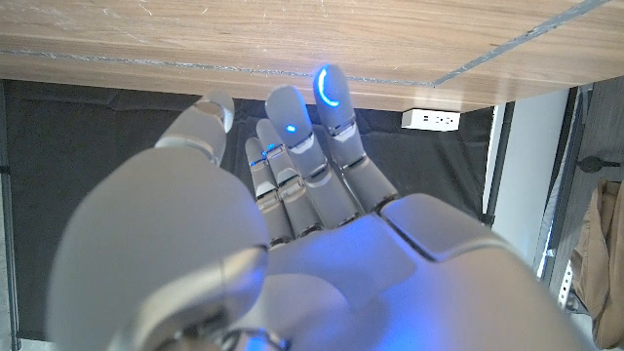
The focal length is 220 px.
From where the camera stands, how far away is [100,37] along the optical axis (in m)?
0.33

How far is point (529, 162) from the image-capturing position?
1159 millimetres

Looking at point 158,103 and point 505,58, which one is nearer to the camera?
point 505,58

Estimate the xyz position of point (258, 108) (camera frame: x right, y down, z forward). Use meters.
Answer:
(-0.151, -0.206, 0.679)

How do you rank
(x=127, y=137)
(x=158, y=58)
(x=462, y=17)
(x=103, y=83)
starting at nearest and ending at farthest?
1. (x=462, y=17)
2. (x=158, y=58)
3. (x=103, y=83)
4. (x=127, y=137)

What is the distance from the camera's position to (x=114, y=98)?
0.67m

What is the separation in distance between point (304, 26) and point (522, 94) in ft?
1.51

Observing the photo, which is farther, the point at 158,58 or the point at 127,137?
the point at 127,137

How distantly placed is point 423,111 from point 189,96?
691mm

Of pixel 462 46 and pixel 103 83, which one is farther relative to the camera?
pixel 103 83

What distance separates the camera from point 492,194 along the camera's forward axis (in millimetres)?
629

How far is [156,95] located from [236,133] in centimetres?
25.9

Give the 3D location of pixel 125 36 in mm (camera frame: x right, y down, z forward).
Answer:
(-269, -196, 322)

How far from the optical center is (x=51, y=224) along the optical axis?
72.7cm

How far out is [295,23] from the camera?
0.25m

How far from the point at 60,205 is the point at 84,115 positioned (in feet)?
0.94

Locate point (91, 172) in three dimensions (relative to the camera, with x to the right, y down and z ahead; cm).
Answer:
(-68.9, -2.5, 69.5)

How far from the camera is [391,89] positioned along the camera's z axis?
464mm

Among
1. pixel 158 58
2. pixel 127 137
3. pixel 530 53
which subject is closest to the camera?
pixel 530 53

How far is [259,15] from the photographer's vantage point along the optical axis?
0.24 meters

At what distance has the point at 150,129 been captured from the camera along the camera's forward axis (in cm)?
67.1

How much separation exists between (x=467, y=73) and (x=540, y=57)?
0.270 feet

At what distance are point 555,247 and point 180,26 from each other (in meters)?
1.92
